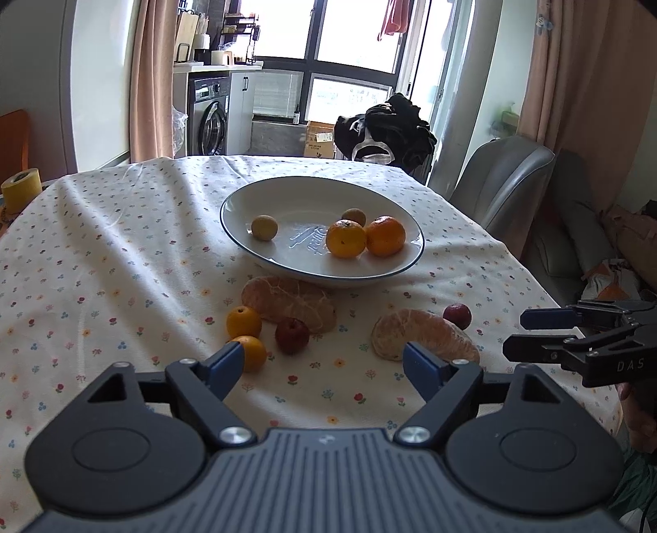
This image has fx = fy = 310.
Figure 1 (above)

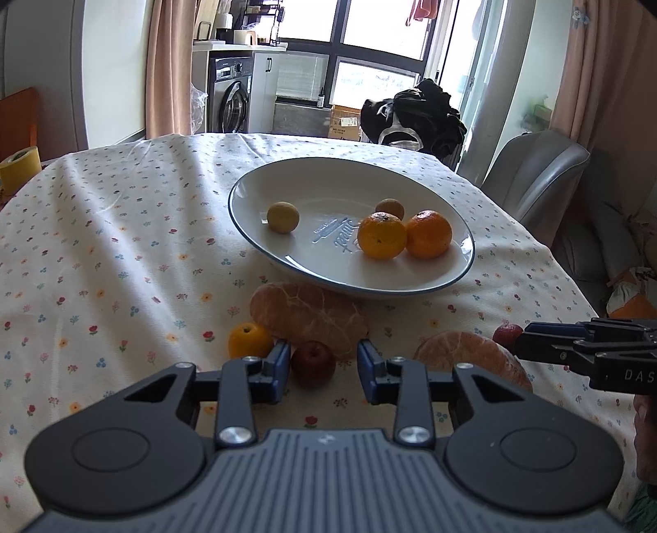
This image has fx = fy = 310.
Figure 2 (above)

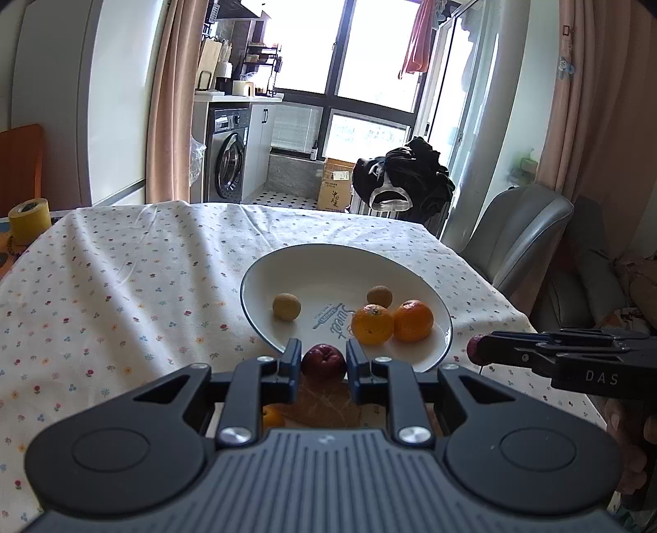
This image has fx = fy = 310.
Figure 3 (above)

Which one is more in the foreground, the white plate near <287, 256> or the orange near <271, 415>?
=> The orange is nearer the lens.
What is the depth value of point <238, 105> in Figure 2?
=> The camera is 169.2 cm from point <238, 105> in Figure 2.
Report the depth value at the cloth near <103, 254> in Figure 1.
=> Maybe 24.6 cm.
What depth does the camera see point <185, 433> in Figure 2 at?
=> That's 5.5 cm.
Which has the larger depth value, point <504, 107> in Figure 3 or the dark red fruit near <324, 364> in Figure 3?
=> Point <504, 107> in Figure 3, it's more distant.
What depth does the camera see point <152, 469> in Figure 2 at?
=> The depth is 4.4 cm.
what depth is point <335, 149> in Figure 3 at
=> I'd estimate 278.6 cm.
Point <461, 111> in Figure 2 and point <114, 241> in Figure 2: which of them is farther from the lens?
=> Point <461, 111> in Figure 2 is farther.
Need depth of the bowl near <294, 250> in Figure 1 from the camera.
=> Approximately 30.8 cm.
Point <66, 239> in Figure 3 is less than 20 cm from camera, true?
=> no
